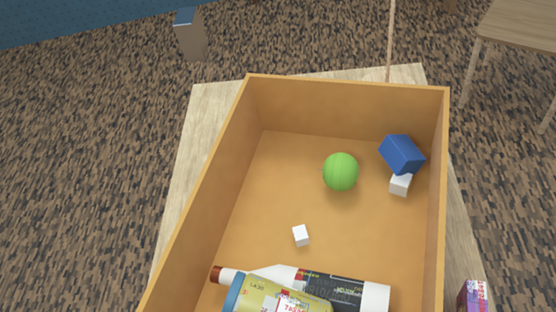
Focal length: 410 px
Q: Guess how far the block at (401, 154) is from the lens.
[A] 51.6 inches [B] 18.4 inches [C] 11.0 inches [D] 30.9 inches
A: D
Q: Check if the spot at pixel (349, 99) is closer to camera than the jar at (272, 305).
[A] No [B] Yes
A: A
Q: Is it the case that the cube at (400, 184) lies farther from the camera than the bottle at (339, 291)?
[A] Yes [B] No
A: A
Q: If you measured straight from the spot at pixel (383, 279) to the jar at (272, 305) with a ruler, what would you get?
[A] 4.1 inches [B] 6.3 inches [C] 9.6 inches [D] 14.7 inches
A: C
Q: what is distance of the spot at pixel (383, 279) to the camera
[A] 12.9 inches [B] 61.7 inches [C] 28.3 inches
A: C
Q: In terms of depth, which comes first from the camera: the spot at pixel (465, 242) or the spot at pixel (7, 208)?
[A] the spot at pixel (465, 242) [B] the spot at pixel (7, 208)
A: A
Q: Between the cube at (400, 184) and the block at (401, 154), what's the distance?
[A] 6.9 inches [B] 4.0 inches [C] 2.3 inches
A: C
Q: What depth does the camera see the spot at pixel (358, 70) at?
[A] 26.6 inches [B] 42.2 inches [C] 67.1 inches [D] 16.7 inches
A: B
